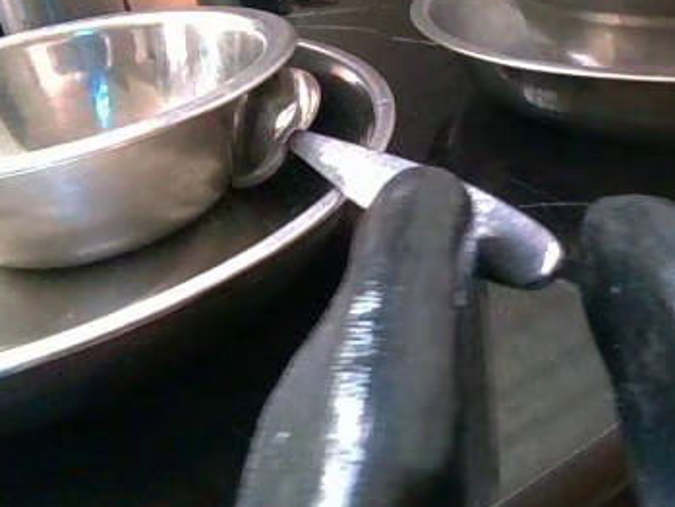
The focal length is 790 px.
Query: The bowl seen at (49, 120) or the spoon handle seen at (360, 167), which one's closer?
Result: spoon handle
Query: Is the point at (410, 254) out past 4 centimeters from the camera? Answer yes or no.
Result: Yes
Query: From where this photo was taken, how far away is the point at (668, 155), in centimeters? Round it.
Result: 22
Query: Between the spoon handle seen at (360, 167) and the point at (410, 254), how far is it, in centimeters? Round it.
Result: 9
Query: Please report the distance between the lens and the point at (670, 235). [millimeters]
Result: 75
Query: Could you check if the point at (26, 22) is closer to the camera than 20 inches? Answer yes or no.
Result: Yes
